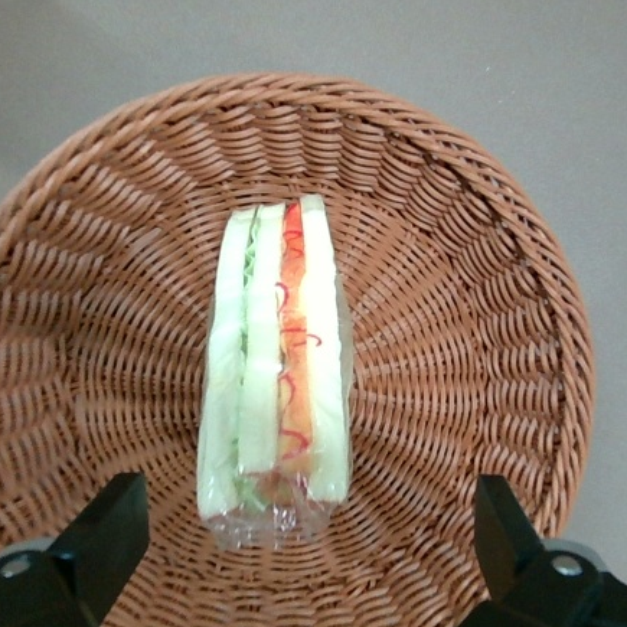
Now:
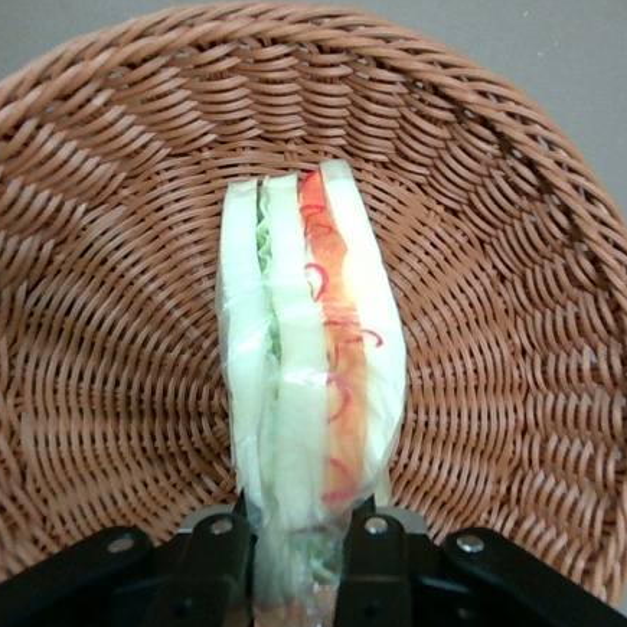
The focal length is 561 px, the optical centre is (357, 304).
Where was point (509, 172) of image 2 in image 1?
[468, 203]
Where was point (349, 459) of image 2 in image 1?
moved
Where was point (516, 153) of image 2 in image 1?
[473, 189]
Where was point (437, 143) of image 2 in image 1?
[411, 179]
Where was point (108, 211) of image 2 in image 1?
[147, 232]
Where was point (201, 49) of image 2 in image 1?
[224, 110]
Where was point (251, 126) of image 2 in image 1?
[262, 164]
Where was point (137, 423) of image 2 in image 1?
[169, 403]
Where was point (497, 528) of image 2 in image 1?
[463, 492]
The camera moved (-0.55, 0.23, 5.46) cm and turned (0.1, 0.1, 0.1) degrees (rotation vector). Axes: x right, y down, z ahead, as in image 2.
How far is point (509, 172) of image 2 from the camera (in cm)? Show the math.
In image 1: (468, 203)
Lens distortion: small
Without the rotation = (468, 203) rotated by (-0.1, -0.1, -0.1) degrees = (467, 204)
Shift in x = 467 − 509 = -42 px
Pixels from centre = 467 − 357 = 110 px
Depth = (focal length × move right − pixels from centre × move ahead) / shift = (561 × (-0.55) − 110 × 5.46) / (-42) = (-308.55 − 600.6) / (-42) = -909.15 / (-42) = 21.6 cm
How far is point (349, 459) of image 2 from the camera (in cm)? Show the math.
In image 1: it moved, so can't triangulate
Depth ≈ 13.8 cm
